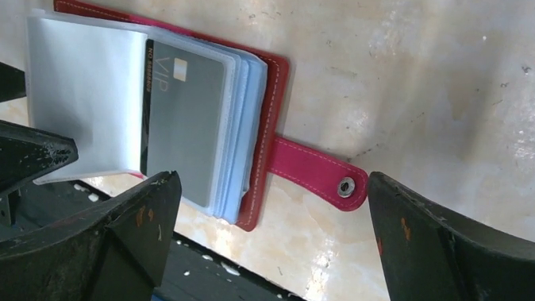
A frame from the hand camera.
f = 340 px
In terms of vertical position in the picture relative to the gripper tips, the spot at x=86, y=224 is further down.
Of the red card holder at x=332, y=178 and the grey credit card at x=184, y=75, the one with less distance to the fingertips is the red card holder.
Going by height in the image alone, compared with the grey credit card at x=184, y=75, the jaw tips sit lower.
